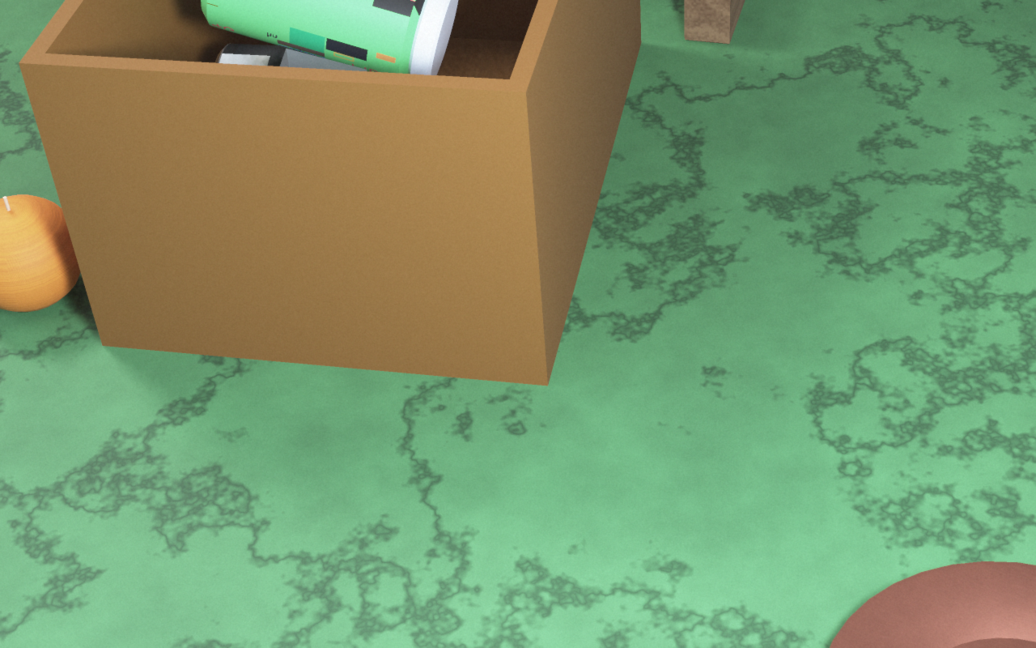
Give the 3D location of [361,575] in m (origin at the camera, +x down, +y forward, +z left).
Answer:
(0.143, 1.001, 0.089)

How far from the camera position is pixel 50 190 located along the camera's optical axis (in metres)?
1.302

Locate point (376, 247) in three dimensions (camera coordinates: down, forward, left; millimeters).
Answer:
(-46, 1061, 85)

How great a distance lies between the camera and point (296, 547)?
40.16 inches

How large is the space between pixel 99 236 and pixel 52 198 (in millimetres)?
214

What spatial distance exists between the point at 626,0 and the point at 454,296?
1.122 feet

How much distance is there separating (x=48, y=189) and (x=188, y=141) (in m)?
0.309

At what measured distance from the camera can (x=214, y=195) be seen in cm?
105.9

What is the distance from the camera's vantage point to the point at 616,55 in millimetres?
1277

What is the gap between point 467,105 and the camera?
0.978 metres

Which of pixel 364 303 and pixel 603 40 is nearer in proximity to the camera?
pixel 364 303

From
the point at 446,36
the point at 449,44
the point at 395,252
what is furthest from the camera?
the point at 449,44

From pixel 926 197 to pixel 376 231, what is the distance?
409mm

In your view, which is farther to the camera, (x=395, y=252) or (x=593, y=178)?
(x=593, y=178)

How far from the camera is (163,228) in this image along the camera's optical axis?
108.5 cm

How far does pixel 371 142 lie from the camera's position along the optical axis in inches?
39.73

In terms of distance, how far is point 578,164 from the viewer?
1.153 meters

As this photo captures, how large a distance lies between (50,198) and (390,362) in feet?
1.098

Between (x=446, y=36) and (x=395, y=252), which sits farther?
(x=446, y=36)

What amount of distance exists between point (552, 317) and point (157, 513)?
269mm

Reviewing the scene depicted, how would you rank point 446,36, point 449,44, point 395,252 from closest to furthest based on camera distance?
1. point 395,252
2. point 446,36
3. point 449,44

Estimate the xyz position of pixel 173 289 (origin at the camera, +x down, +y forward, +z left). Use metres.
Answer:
(-0.022, 1.119, 0.218)

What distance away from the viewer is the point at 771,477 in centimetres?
103.7
